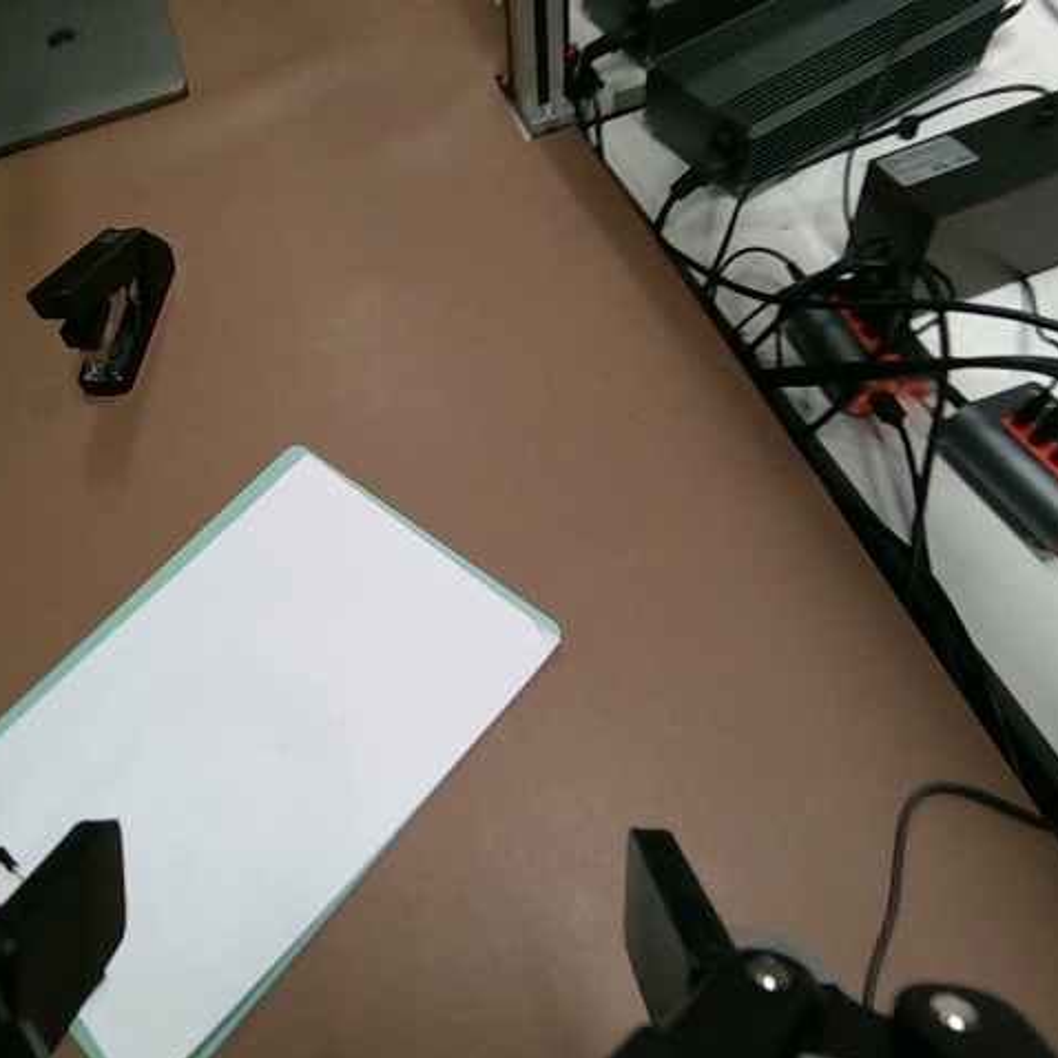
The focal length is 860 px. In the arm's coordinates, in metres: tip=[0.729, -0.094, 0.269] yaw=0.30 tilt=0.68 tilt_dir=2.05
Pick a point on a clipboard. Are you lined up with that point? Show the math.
Clipboard: at (264, 713)
Spot straight below the gripper: (496, 967)
Error right in the image ≈ -0.121 m
Error up in the image ≈ 0.129 m
Image right, in the arm's axes = (cos(yaw), sin(yaw)) = (cos(0.30), sin(0.30)) = (0.955, 0.296)
Image up, in the arm's axes = (-sin(yaw), cos(yaw)) = (-0.296, 0.955)
Move = error right × image right + error up × image up = -0.121 × (0.955, 0.296) + 0.129 × (-0.296, 0.955) = (-0.154, 0.087) m
Goal = tip + move = (0.729, -0.094) + (-0.154, 0.087) = (0.575, -0.007) m
Length of the move = √((-0.154)² + 0.087²) = 0.177 m
Lined up (within 0.02 m)? 0.177 ≥ 0.02, so no
